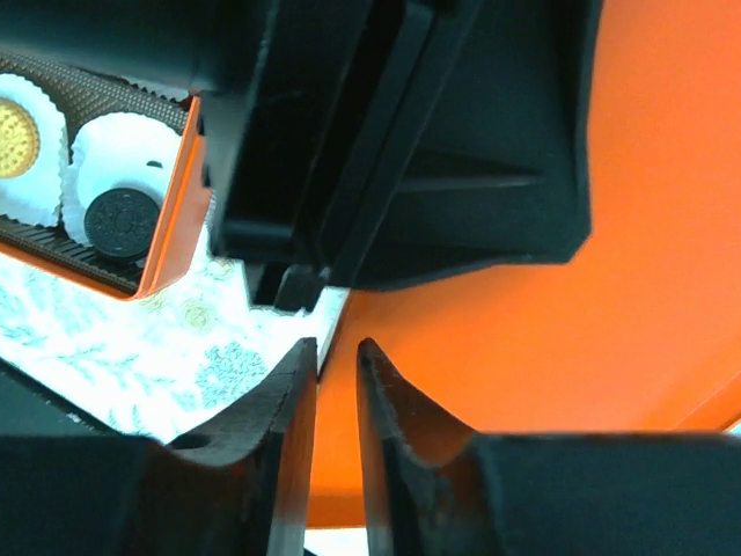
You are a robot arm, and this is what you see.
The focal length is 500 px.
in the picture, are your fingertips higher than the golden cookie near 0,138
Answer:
No.
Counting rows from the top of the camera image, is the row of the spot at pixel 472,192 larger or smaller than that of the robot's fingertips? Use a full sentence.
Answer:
The row number is smaller for the spot at pixel 472,192.
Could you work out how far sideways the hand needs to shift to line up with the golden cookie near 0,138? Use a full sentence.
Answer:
In the left-right direction, the golden cookie near 0,138 is displaced from the claw by 21.5 centimeters left.
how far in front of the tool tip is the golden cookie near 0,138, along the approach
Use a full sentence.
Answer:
Ignoring sideways offset, the golden cookie near 0,138 is ahead of the fingertips along the gripper's axis by 19.2 centimeters.
